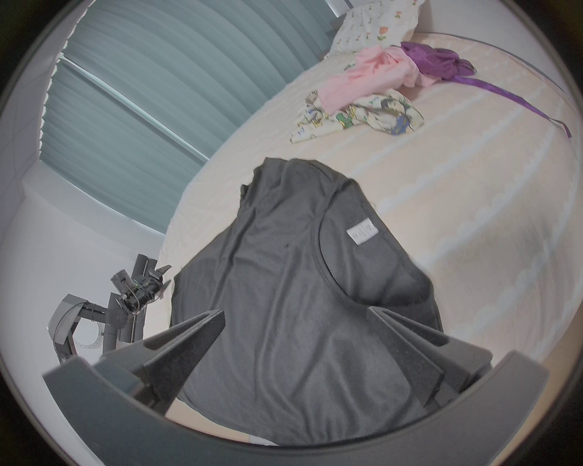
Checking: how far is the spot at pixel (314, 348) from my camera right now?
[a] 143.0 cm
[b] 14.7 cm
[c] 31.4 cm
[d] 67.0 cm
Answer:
b
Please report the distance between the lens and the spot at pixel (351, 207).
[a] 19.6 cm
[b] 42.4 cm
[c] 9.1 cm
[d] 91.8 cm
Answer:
a
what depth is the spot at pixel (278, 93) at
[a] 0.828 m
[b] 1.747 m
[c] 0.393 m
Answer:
a
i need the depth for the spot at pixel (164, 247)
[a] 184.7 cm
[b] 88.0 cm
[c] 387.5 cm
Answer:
b
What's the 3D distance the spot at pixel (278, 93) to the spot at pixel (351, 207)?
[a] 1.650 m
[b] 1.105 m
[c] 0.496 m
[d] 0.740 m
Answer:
b
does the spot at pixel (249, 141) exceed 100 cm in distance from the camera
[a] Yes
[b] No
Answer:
b
